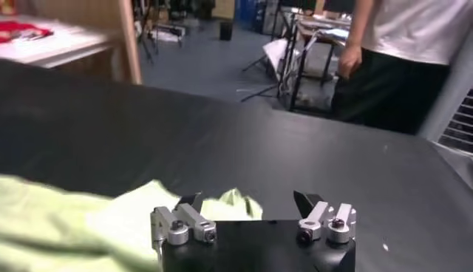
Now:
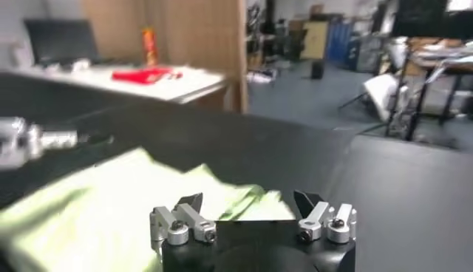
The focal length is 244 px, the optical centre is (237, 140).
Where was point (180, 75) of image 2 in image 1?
[50, 31]
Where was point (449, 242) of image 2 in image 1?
[241, 173]
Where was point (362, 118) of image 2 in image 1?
[261, 80]
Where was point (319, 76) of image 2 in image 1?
[228, 37]
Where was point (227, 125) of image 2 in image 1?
[93, 91]
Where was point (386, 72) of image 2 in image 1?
[283, 36]
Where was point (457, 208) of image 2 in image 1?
[258, 150]
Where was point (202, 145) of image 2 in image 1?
[61, 113]
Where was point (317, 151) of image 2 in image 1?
[173, 113]
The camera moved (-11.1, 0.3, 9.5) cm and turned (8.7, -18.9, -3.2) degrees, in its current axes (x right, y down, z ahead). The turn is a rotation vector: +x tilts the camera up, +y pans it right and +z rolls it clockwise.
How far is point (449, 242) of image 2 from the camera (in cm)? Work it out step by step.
Match in image 1: (241, 173)
Lens distortion: small
With the camera's turn undone = (241, 173) rotated by (-8.7, 18.9, 3.2) degrees = (324, 218)
Parallax in x = 324 − 449 = -125 px
Pixels from centre = 324 − 237 = 87 px
Depth = (focal length × move right − pixels from centre × move ahead) / parallax = (244 × (-11.1) − 87 × 9.5) / (-125) = (-2708.4 − 826.5) / (-125) = -3534.9 / (-125) = 28.3 cm
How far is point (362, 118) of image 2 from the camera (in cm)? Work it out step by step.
Match in image 1: (261, 80)
Lens distortion: small
With the camera's turn undone = (261, 80) rotated by (-8.7, 18.9, 3.2) degrees = (349, 119)
Parallax in x = 349 − 362 = -13 px
Pixels from centre = 349 − 237 = 112 px
Depth = (focal length × move right − pixels from centre × move ahead) / parallax = (244 × (-11.1) − 112 × 9.5) / (-13) = (-2708.4 − 1064) / (-13) = -3772.4 / (-13) = 290.2 cm
